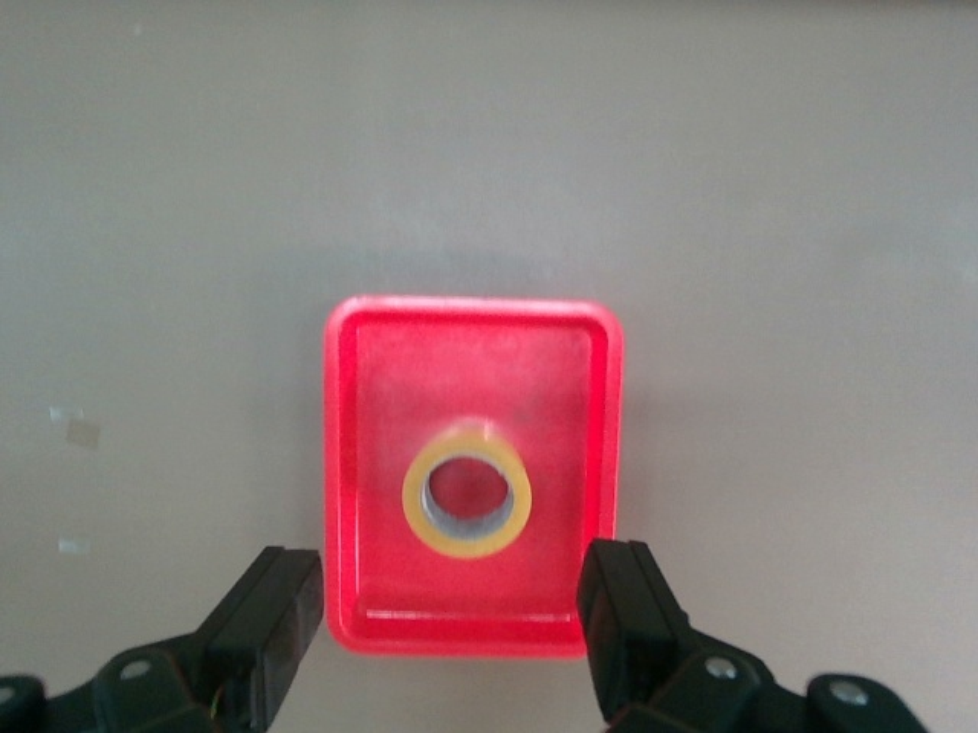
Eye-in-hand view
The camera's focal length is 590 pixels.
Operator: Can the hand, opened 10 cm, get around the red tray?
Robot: no
